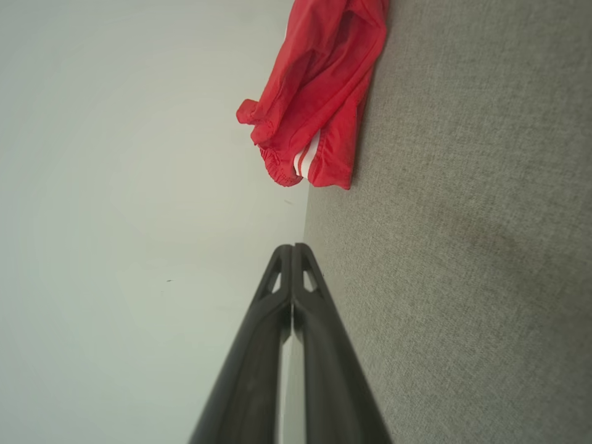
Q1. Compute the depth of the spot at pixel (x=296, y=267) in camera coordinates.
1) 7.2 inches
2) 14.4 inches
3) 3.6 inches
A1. 3

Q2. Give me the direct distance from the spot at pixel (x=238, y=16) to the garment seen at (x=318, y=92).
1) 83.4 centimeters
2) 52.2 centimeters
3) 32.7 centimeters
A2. 3

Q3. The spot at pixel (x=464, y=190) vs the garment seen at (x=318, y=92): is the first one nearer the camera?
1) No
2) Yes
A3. 2

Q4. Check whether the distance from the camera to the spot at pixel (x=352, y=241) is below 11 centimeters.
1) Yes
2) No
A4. 2

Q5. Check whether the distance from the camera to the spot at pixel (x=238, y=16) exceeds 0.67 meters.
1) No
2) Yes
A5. 1

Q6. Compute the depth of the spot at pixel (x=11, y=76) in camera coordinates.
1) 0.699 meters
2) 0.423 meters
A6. 2

